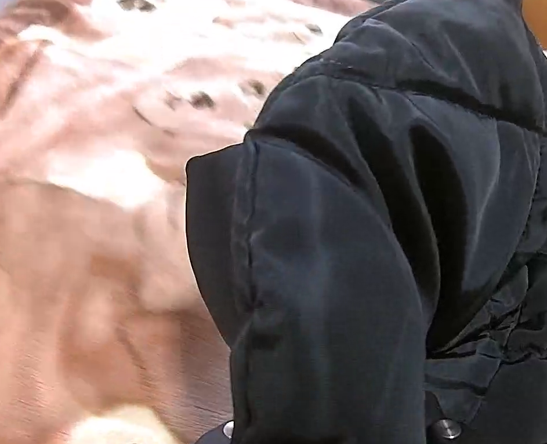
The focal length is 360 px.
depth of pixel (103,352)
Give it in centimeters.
approximately 22.2 centimeters
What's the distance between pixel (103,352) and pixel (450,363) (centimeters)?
approximately 21.8 centimeters
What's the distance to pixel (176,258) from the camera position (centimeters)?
approximately 27.3 centimeters
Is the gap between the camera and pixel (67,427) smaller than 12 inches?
yes
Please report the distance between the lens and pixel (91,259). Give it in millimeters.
approximately 271 millimeters
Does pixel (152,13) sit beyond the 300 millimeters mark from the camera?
yes
